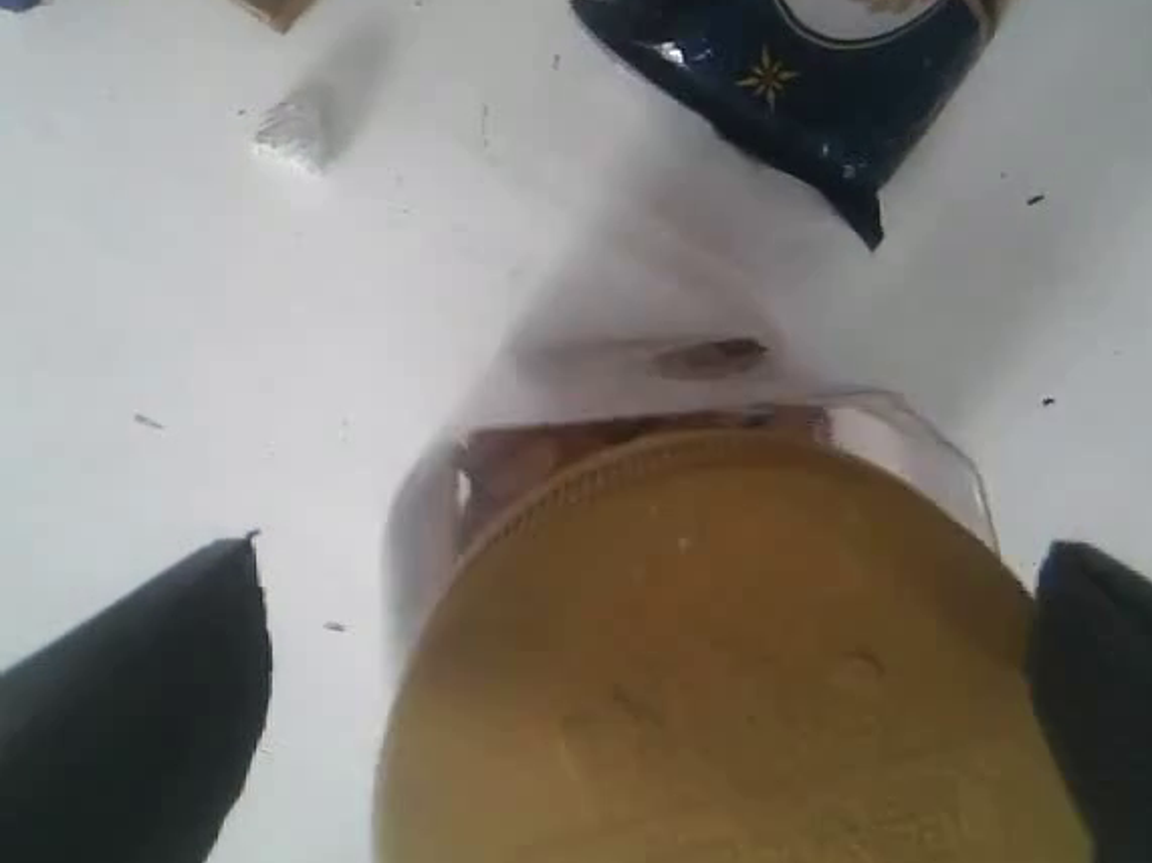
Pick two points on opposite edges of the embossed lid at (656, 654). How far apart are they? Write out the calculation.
Real size ≈ 7.2 cm
Edges: (416, 654), (1021, 654)
Apparent size = 1021 − 416 = 605 px
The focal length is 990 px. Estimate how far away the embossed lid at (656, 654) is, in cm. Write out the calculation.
Depth = focal length × real size ÷ apparent size = 990 × 7.2 ÷ 605 = 11.8 cm
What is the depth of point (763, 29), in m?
0.25
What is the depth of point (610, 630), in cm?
11.8
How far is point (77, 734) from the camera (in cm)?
8.2
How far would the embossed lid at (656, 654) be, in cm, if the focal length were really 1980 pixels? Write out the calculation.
Depth = focal length × real size ÷ apparent size = 1980 × 7.2 ÷ 605 = 23.6 cm
